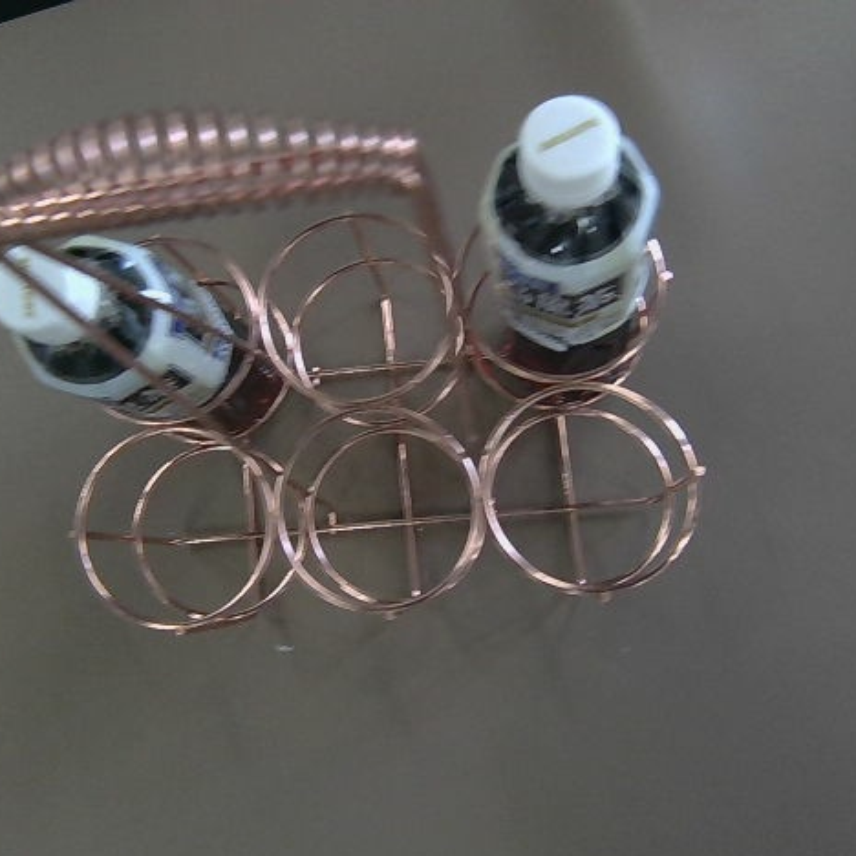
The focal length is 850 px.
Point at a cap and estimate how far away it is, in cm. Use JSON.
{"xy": [567, 141], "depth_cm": 28.5}
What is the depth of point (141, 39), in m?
0.532
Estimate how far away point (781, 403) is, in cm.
46.0
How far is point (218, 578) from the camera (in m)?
0.468
